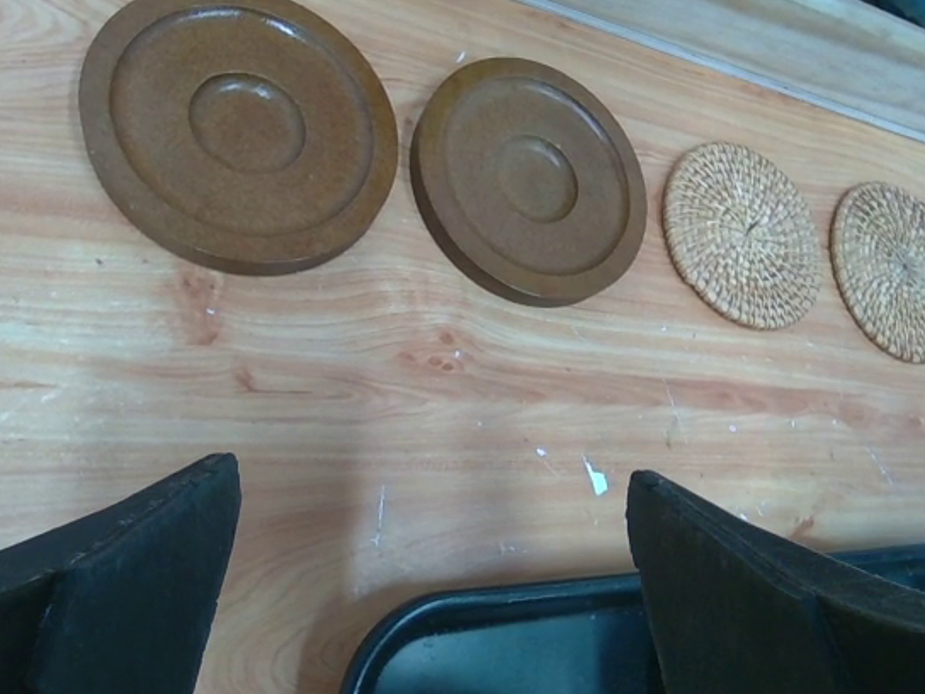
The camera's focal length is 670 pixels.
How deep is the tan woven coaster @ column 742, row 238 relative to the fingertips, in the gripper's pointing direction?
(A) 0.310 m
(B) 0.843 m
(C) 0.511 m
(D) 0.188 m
D

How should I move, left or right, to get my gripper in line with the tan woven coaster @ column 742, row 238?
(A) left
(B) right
B

